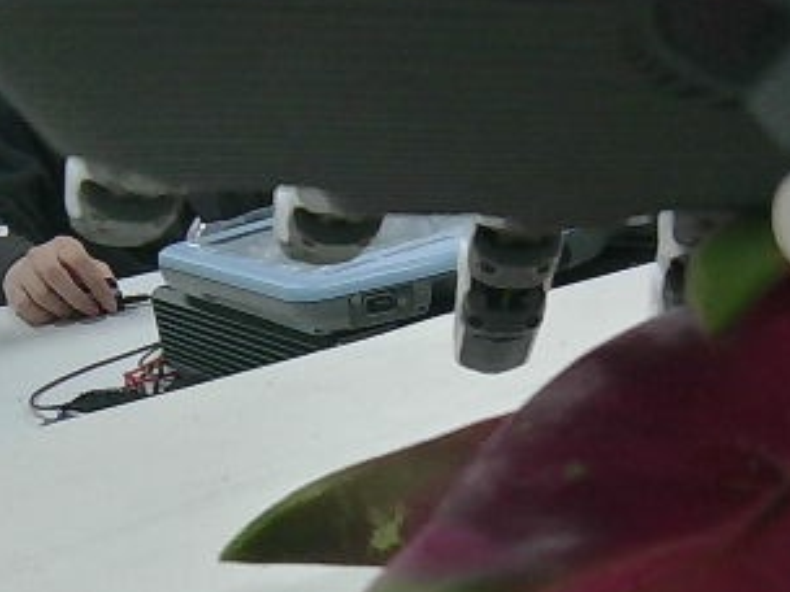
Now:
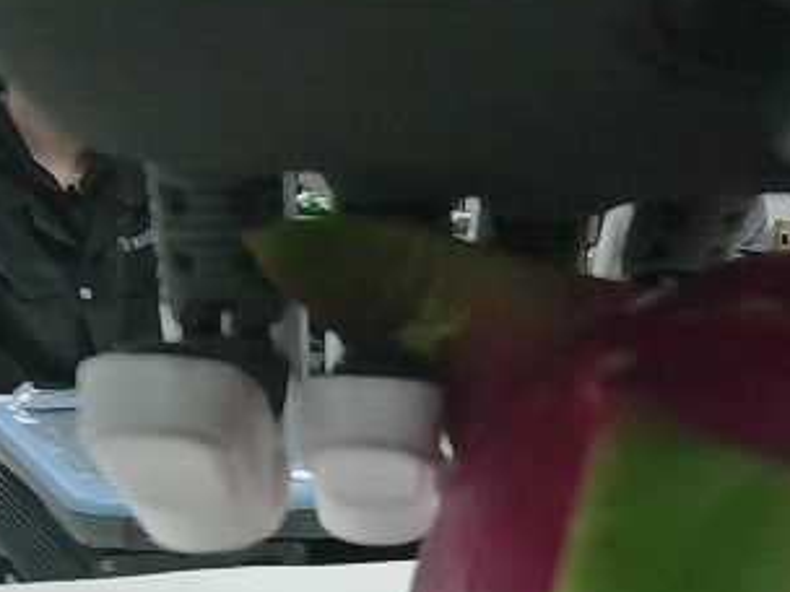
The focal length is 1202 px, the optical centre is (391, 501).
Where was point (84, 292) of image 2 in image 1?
hidden
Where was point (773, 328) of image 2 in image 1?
moved
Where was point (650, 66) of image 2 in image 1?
on the gripper
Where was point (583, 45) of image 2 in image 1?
on the gripper
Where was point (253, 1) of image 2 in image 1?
on the gripper
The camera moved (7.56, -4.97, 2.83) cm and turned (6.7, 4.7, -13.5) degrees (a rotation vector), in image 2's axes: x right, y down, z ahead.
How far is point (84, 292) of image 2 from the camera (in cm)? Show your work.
Match in image 1: hidden, so can't triangulate
Estimated depth ~ 156.3 cm
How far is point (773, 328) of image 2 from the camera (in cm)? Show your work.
Match in image 1: it moved, so can't triangulate
Estimated depth ~ 9.1 cm
